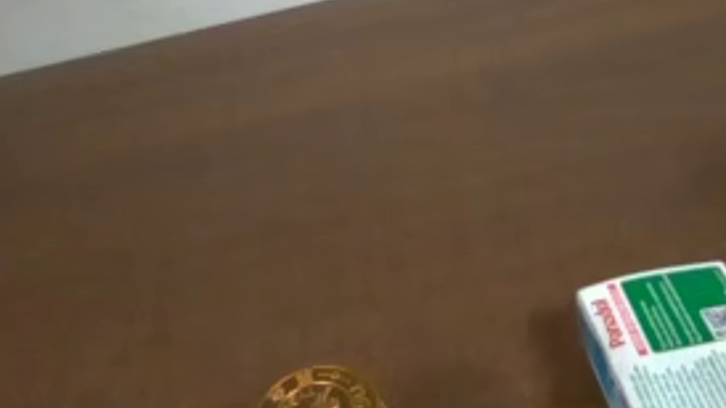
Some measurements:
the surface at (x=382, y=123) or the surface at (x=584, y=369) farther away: surface at (x=382, y=123)
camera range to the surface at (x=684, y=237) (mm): 351
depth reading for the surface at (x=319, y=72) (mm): 534
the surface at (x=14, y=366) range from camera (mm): 379
